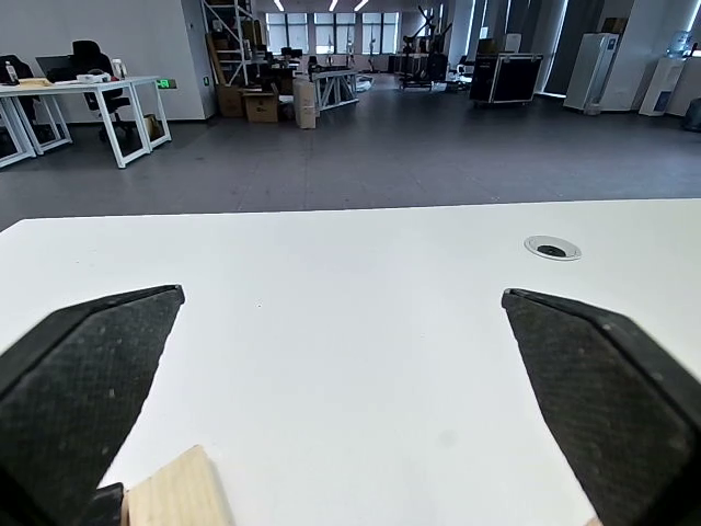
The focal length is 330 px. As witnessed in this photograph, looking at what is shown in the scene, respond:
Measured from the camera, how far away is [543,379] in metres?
0.078

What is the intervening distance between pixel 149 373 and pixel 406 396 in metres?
0.178

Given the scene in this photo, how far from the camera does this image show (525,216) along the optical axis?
468 millimetres

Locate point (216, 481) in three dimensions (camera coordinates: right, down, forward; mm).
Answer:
(-72, 110, 181)

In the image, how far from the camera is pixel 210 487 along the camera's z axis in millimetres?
175

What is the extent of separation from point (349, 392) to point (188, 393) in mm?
110

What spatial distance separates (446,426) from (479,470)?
0.029m

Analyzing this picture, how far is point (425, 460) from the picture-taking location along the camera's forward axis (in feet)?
0.623

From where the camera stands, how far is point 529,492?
0.176 meters

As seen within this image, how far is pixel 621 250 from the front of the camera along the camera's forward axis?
1.283 ft

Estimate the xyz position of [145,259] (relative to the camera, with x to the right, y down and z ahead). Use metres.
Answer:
(-0.229, -0.023, 0.374)

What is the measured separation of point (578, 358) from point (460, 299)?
25.7 centimetres

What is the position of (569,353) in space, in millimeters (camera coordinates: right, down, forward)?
(45, 15, 69)

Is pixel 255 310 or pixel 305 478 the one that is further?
pixel 255 310

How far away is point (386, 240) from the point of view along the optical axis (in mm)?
411

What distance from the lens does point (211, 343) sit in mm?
268

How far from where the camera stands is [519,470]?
0.185 m

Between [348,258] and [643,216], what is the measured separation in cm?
43.2

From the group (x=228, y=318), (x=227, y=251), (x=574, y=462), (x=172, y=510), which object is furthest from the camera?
(x=227, y=251)

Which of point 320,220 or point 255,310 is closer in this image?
point 255,310

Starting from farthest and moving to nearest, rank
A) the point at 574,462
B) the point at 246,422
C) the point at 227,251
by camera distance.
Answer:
the point at 227,251, the point at 246,422, the point at 574,462

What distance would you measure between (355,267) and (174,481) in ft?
0.793

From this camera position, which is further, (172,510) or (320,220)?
(320,220)
